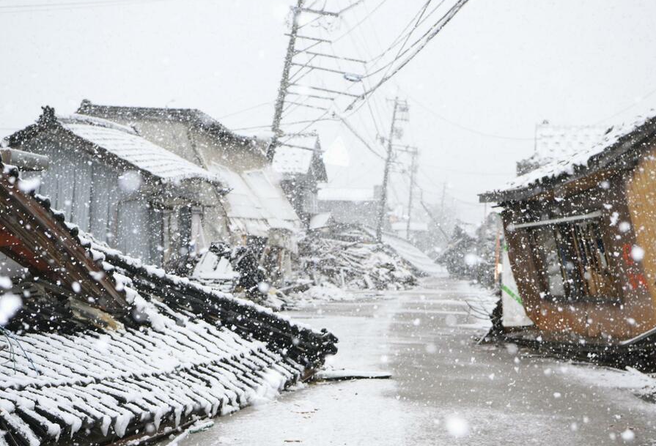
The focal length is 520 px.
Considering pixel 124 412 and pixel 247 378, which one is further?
pixel 247 378

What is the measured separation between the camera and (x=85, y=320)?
5306 millimetres

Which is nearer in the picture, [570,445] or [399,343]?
[570,445]

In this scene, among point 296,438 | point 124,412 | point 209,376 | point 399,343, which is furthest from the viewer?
point 399,343

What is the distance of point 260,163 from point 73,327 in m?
23.9

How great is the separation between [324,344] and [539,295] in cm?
557

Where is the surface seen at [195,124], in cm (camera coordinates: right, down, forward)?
(-560, -414, 2185)

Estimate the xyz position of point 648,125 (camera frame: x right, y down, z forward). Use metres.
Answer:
(5.02, -1.53, 8.08)

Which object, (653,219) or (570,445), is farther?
(653,219)

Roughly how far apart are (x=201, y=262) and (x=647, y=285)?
1231 centimetres

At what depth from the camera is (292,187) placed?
35636 mm

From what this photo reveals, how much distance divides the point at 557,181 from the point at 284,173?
88.7 ft

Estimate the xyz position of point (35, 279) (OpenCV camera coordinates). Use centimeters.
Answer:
(-277, 54, 492)

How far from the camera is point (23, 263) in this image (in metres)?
4.76

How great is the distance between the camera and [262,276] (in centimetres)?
1833

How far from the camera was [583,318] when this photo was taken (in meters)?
9.69

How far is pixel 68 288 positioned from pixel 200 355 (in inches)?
64.7

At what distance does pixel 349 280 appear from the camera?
104ft

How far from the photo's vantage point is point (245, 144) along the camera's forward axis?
26.6 m

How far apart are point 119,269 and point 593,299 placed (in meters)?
8.08

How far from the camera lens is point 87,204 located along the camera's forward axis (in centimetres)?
1541

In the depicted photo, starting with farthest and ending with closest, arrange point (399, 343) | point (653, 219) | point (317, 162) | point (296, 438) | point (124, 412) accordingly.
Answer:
1. point (317, 162)
2. point (399, 343)
3. point (653, 219)
4. point (296, 438)
5. point (124, 412)

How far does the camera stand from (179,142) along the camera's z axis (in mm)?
21465
